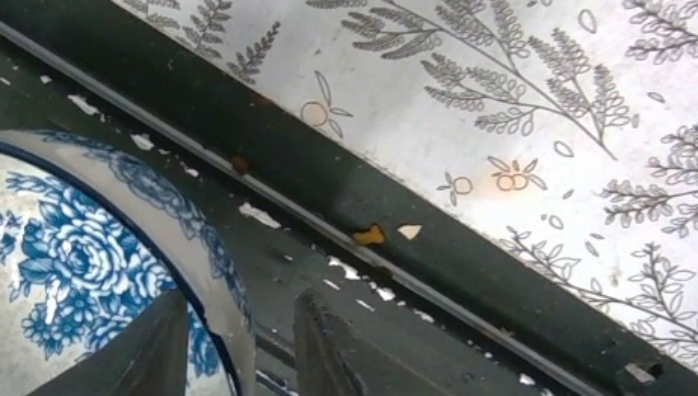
Question: Depth to the point at column 478, row 368, please. [cm] Just the number.
Answer: 23.7

Question: closer to camera: the point at column 673, row 176 or the point at column 114, row 242?
Answer: point at column 114, row 242

Question: Estimate the camera's range to the point at column 577, row 203. [cm] Just the number.
Answer: 21.3

